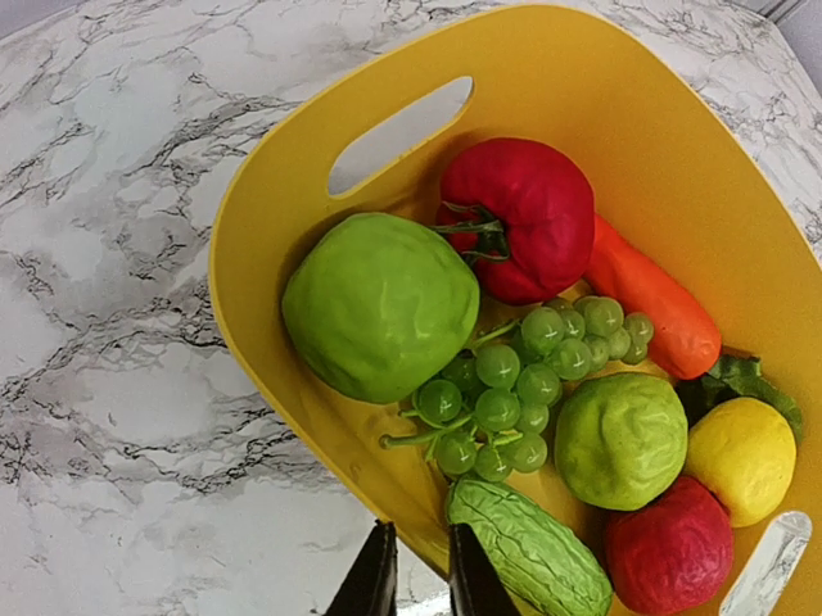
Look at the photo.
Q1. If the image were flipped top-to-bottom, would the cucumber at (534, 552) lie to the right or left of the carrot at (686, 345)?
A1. left

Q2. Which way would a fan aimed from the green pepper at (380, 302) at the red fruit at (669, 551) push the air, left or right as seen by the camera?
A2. right

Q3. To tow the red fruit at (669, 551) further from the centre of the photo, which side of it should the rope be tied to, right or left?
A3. right

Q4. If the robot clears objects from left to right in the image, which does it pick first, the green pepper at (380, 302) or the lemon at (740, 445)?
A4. the green pepper

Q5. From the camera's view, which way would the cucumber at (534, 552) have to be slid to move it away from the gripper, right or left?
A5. right

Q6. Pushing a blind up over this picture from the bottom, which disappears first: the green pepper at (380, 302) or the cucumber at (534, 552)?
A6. the cucumber

